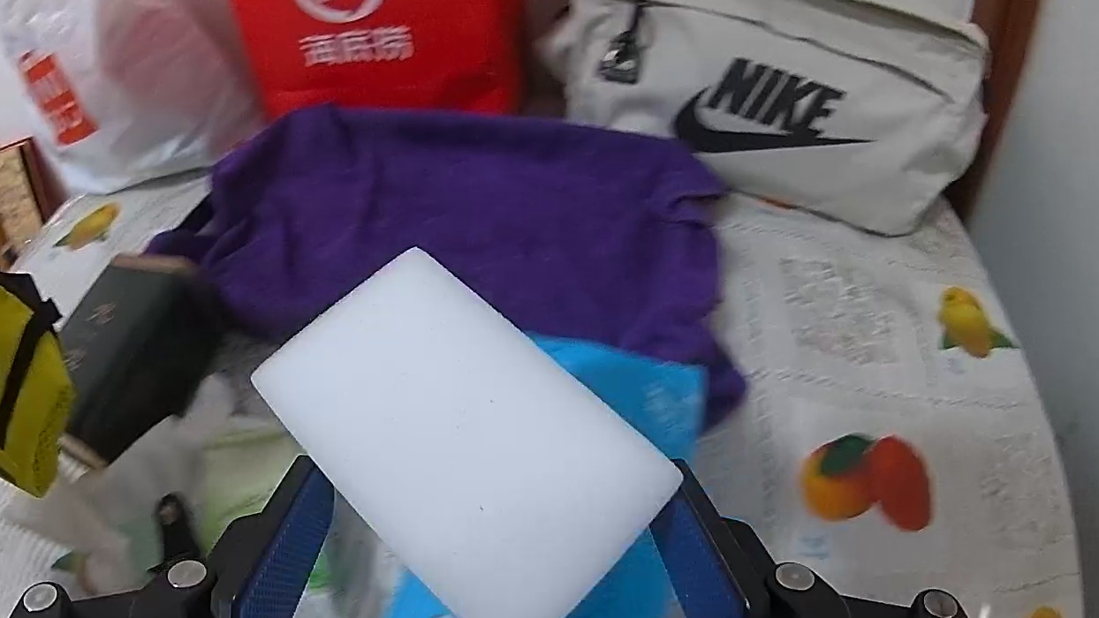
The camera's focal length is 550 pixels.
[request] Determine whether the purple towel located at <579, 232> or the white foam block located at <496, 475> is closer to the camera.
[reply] white foam block
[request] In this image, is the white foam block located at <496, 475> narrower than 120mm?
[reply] yes
